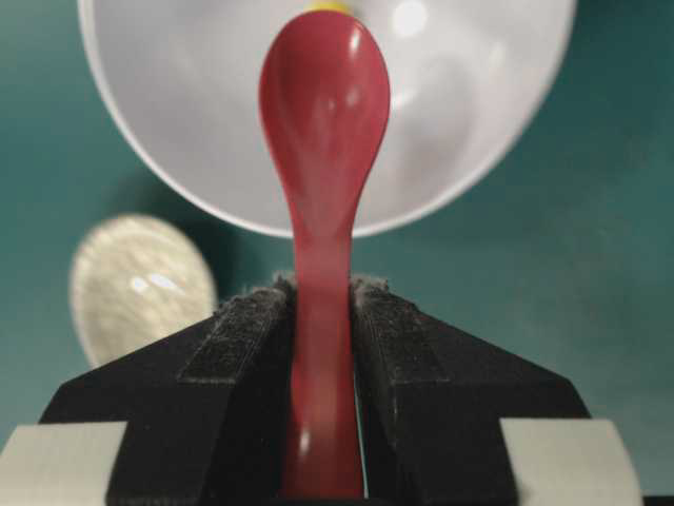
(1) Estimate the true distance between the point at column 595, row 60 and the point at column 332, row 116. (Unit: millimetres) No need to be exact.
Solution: 139
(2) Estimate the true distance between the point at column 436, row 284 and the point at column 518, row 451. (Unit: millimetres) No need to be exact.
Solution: 213
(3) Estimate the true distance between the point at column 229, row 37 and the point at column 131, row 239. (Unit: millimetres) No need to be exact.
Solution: 95
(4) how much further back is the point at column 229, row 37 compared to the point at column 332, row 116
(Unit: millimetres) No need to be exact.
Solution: 87
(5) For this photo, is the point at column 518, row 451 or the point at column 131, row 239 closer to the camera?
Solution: point at column 518, row 451
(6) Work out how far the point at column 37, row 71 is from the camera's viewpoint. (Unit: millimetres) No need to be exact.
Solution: 297
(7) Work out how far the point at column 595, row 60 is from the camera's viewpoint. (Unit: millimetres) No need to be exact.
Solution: 255
